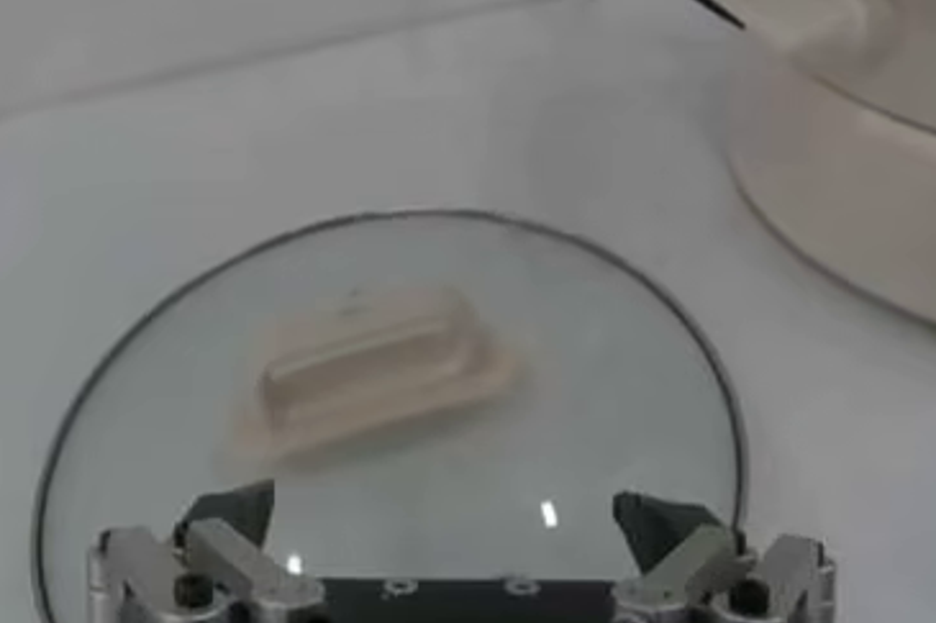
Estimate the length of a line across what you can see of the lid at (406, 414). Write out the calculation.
Real span ~ 28.6 cm
Opposite edges: (38, 499), (706, 346)
Apparent span = sqrt((706 - 38)**2 + (499 - 346)**2) = 685 px
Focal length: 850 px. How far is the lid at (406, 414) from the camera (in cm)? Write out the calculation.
Depth = focal length * real span / apparent span = 850 * 28.6 / 685 = 35.5 cm
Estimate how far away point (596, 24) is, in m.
0.574
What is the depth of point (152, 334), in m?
0.409
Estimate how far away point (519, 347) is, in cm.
36.9
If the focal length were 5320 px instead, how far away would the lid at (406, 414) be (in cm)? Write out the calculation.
Depth = focal length * real span / apparent span = 5320 * 28.6 / 685 = 222.1 cm
